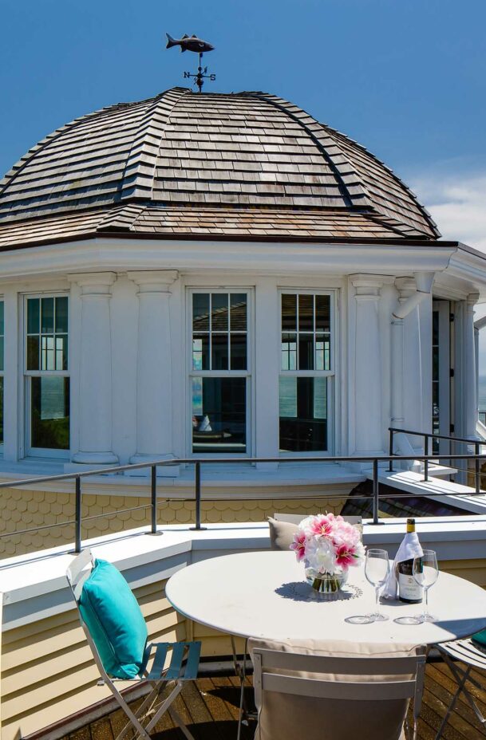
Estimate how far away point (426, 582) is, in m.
3.215
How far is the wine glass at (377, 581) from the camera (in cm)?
317.0
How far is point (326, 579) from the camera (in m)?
3.463
